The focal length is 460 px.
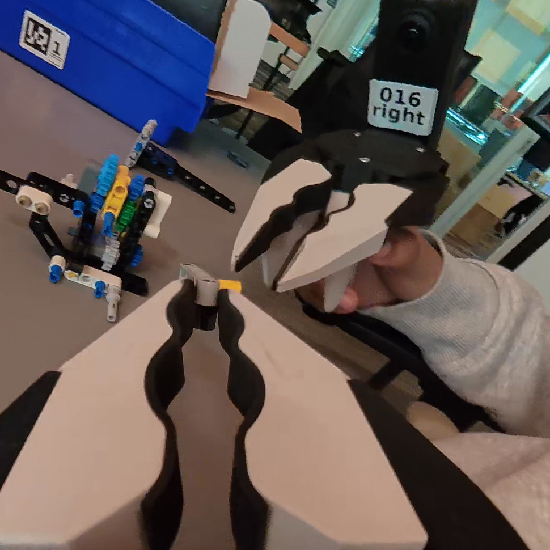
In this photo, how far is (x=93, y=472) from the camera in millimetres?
67

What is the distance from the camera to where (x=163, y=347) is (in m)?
0.099

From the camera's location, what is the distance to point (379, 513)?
67 mm

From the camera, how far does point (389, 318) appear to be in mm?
354

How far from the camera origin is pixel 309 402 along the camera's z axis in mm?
87

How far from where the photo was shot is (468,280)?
1.130 feet
